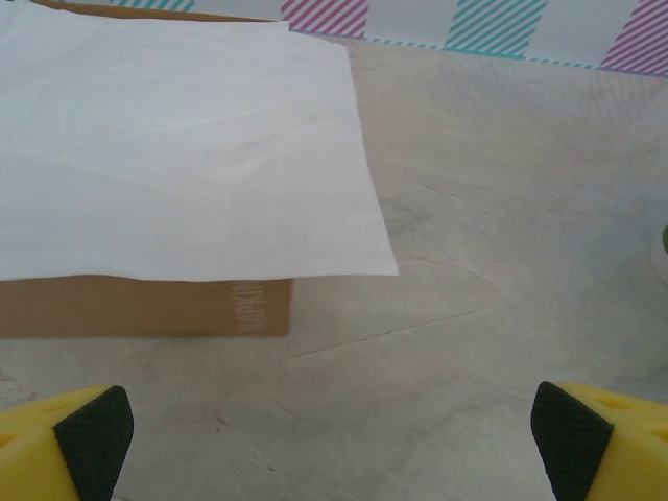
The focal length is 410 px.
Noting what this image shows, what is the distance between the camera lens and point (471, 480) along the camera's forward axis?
0.527ft

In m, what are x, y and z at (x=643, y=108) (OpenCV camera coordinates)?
(0.292, -0.133, 0.375)

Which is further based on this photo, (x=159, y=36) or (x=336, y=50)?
(x=336, y=50)

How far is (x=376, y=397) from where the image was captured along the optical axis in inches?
7.02

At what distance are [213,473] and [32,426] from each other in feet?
0.324

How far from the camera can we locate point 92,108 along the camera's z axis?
0.187 metres

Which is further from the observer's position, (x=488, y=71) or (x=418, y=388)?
(x=488, y=71)

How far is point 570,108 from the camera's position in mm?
361

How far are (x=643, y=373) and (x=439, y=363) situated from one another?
0.338 ft

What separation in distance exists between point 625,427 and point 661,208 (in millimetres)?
289

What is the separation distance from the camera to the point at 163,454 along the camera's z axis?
0.155 m

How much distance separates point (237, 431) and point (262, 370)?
0.027 m

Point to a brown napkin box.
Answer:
(157, 305)

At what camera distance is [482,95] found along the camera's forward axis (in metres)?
0.358

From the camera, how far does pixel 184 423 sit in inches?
6.43

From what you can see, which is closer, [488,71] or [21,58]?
[21,58]

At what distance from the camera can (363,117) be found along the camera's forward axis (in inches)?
12.42

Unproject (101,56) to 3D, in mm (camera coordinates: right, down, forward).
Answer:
(-121, -105, 218)
